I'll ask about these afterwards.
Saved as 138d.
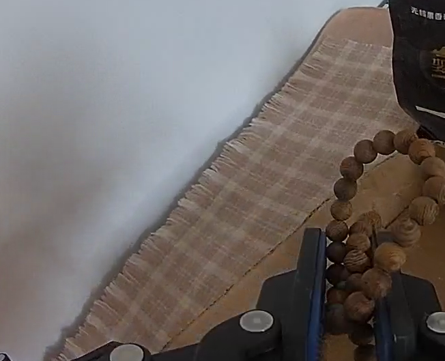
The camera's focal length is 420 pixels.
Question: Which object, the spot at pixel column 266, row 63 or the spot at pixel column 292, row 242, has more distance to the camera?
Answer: The spot at pixel column 266, row 63.

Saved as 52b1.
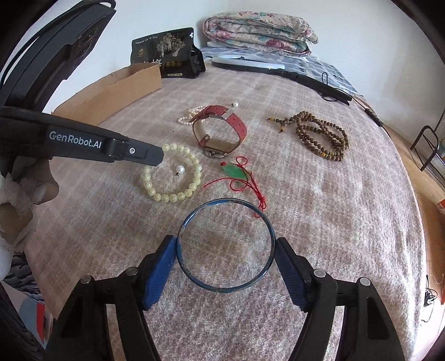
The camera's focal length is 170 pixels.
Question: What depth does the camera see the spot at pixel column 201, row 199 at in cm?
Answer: 16.0 centimeters.

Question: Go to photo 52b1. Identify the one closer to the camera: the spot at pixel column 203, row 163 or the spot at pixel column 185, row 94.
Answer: The spot at pixel column 203, row 163.

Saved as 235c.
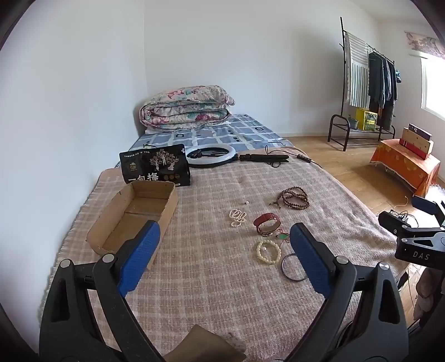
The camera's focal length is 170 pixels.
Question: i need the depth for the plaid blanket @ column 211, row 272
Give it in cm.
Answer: 30.6 centimeters.

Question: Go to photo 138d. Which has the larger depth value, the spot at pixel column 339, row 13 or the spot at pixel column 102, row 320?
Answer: The spot at pixel column 339, row 13.

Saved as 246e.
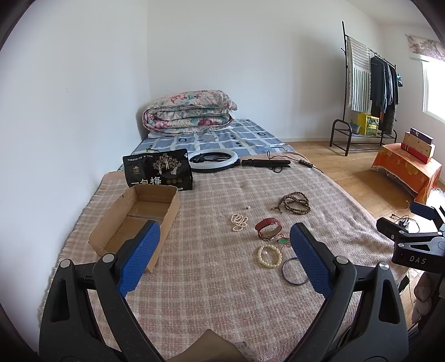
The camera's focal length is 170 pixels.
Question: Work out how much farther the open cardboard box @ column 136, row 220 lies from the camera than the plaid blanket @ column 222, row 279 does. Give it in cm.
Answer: 14.3 centimeters.

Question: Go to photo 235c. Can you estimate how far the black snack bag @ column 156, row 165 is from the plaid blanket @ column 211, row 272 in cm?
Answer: 38.7 centimeters.

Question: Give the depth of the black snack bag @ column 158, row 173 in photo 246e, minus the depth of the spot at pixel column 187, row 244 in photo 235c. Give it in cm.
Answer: 18.6 centimeters.

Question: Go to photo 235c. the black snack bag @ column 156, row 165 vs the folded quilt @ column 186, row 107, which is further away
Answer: The folded quilt.

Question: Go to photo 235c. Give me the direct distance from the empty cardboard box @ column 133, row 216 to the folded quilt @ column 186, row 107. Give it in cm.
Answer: 101.8 centimeters.

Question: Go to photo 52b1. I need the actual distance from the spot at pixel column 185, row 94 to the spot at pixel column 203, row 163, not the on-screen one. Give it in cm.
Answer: 20.7 centimeters.

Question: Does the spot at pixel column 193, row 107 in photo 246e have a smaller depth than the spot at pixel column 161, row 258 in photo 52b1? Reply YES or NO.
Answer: NO.

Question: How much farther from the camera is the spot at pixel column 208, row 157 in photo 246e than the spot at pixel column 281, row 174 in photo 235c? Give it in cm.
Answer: 23.2 centimeters.

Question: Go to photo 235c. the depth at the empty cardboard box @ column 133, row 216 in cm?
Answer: 44.4 centimeters.

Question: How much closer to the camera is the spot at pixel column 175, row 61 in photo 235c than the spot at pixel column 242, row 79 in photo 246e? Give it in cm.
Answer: 21.5 centimeters.

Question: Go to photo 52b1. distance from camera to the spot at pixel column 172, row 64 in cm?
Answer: 34.7 centimeters.

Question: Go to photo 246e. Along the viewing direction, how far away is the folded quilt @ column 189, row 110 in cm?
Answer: 125.0 centimeters.

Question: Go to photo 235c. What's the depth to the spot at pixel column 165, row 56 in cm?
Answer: 135.8 centimeters.

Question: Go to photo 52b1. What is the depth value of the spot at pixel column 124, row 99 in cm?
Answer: 26.9 centimeters.

